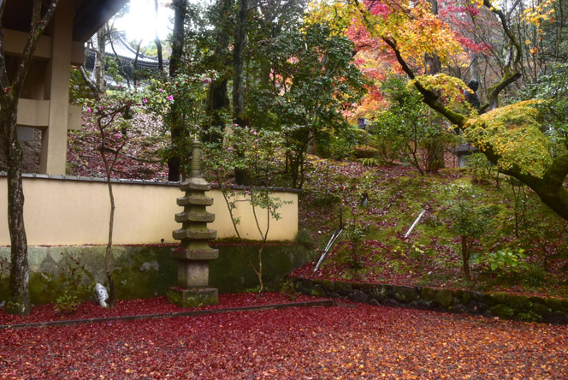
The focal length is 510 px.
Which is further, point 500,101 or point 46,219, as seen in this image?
point 500,101

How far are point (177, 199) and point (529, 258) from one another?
5744mm

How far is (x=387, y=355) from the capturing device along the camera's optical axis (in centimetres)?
548

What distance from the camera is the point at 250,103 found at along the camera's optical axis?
11.0m

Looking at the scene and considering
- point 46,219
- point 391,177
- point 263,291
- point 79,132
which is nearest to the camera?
point 46,219

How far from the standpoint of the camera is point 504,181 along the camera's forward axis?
1111 cm

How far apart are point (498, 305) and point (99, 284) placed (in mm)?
5856

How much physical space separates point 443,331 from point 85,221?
5228mm

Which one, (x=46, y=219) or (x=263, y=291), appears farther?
(x=263, y=291)

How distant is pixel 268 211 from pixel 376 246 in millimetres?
2481

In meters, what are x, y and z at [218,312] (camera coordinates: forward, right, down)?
(7.44, -0.95, 1.76)

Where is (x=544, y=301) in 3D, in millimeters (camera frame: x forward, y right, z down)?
(7473, 3676, 1565)

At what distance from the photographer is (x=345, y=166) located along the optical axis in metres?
14.2

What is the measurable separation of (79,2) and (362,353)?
8.97 meters

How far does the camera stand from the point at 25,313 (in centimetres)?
624

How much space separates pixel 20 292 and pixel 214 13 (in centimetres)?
717

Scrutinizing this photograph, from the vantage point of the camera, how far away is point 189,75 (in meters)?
9.23

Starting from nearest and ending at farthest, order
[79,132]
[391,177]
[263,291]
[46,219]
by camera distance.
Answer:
[46,219]
[263,291]
[79,132]
[391,177]

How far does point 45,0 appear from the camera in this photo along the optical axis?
10.0m

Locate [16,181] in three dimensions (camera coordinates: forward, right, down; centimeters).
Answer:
(608, -324, -11)

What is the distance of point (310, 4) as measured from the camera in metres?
9.57

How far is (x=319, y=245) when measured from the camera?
1063 centimetres

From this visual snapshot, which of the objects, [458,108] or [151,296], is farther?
[458,108]
